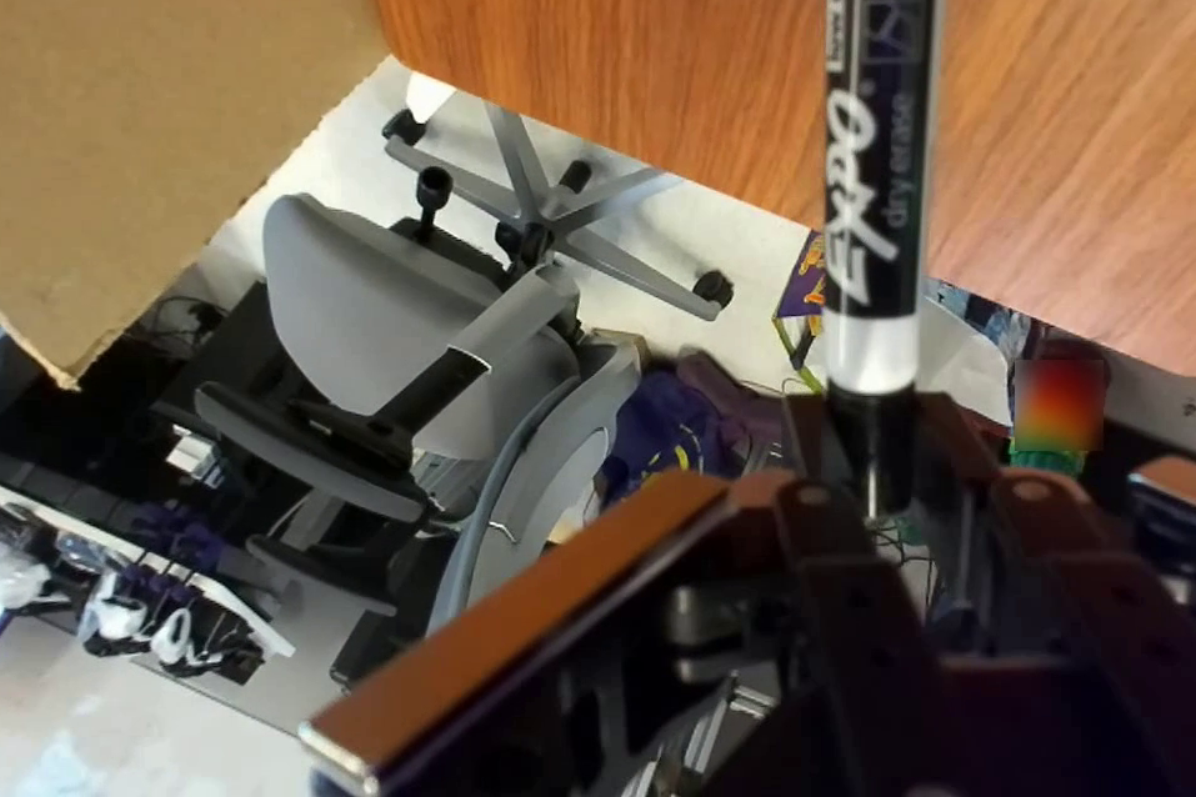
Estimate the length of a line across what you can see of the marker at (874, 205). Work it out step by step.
Physical span ≈ 1.5 cm
Endpoints: (826, 204), (924, 207)
Apparent span = √((924 − 826)² + (207 − 204)²) = 98 px
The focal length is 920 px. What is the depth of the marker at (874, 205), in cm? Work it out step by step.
Distance = focal length × physical span / apparent span = 920 × 1.5 / 98 = 14.1 cm
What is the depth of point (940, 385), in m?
1.17
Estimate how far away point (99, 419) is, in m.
2.68
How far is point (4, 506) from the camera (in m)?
2.44
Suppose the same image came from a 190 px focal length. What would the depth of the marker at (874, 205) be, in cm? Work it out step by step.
Distance = focal length × physical span / apparent span = 190 × 1.5 / 98 = 2.9 cm
